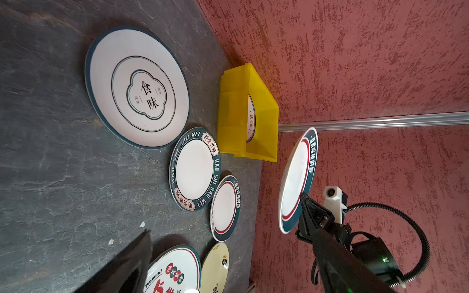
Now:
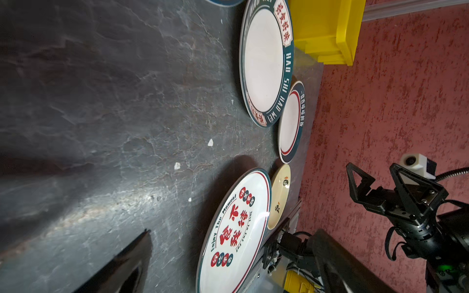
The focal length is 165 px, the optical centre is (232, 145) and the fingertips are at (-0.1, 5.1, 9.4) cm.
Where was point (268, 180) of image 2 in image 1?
[197, 257]
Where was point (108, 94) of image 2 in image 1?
[78, 199]
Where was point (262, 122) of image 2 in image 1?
[190, 208]
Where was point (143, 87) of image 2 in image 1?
[99, 193]
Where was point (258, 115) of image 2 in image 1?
[188, 203]
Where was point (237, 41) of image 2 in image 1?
[169, 159]
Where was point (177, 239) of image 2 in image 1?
out of view
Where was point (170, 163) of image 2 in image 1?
[106, 240]
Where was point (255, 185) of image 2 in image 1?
[183, 262]
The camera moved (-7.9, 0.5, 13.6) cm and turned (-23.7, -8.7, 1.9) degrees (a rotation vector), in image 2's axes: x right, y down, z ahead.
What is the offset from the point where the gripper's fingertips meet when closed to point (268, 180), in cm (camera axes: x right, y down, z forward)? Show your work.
In image 1: (197, 257)
Lens distortion: small
Corrected for the turn = (197, 257) rotated by (23.7, 8.7, -1.9) degrees = (228, 175)
Parallax in x = 228 - 268 = -40 px
Pixels from centre = 228 - 232 = -4 px
Depth = (focal length × move right - pixels from centre × move ahead) / parallax = (165 × (-7.9) - (-4) × 13.6) / (-40) = (-1303.5 - (-54.4)) / (-40) = -1249.1 / (-40) = 31.2 cm
Right of the camera ≈ 6.8 cm
Down from the camera ≈ 6.1 cm
From the fingertips = (right, down, depth) - fingertips = (6.8, 6.1, 31.2) - (-0.1, 5.1, 9.4) = (6.9, 1.0, 21.8) cm
Between the fingers? no
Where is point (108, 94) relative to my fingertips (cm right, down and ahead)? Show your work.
In image 1: (78, 199)
Lens distortion: small, but non-square pixels can throw off triangulation
Depth by eye ≈ 10.6 cm
Right of the camera ≈ -8.0 cm
Down from the camera ≈ -3.1 cm
From the fingertips = (right, down, depth) - fingertips = (-8.0, -3.1, 10.6) - (-0.1, 5.1, 9.4) = (-7.9, -8.2, 1.2) cm
Between the fingers? no
